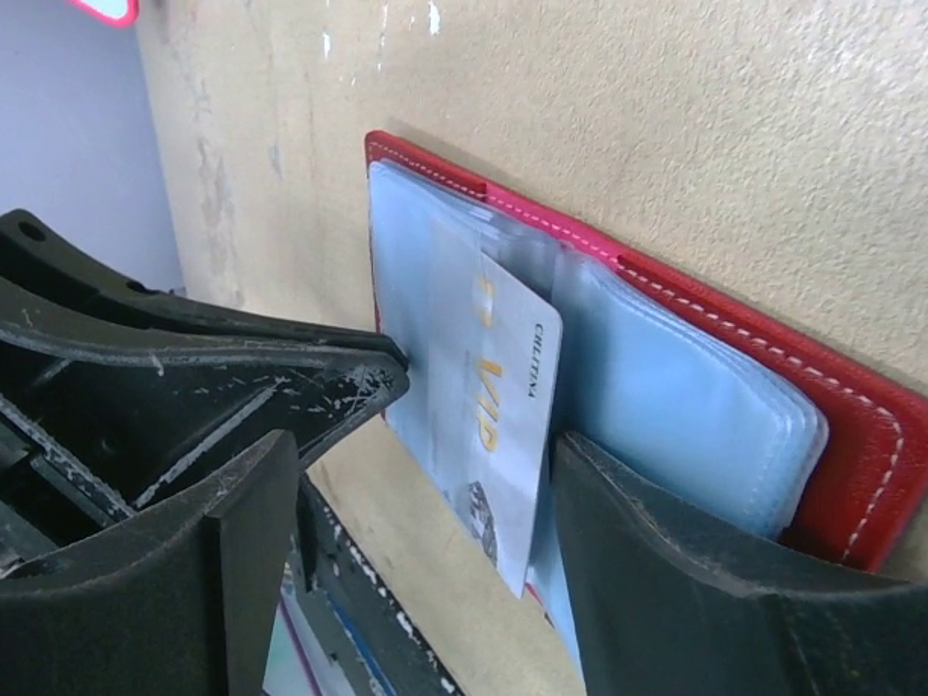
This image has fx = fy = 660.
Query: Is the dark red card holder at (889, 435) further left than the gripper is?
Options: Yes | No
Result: No
